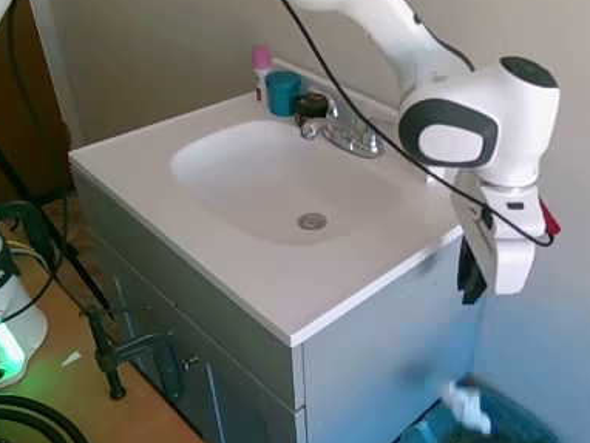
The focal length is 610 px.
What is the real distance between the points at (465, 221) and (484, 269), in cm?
8.9
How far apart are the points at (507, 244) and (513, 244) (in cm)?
0.7
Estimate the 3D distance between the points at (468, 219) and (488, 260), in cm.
8.5
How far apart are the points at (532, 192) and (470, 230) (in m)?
0.109
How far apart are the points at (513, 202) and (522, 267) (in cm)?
7.7
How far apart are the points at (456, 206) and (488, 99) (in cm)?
23.0
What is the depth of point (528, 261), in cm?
70.5
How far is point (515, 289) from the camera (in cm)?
72.3
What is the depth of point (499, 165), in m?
0.690
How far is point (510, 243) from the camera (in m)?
0.697
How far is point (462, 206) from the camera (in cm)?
82.5
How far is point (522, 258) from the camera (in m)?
0.702
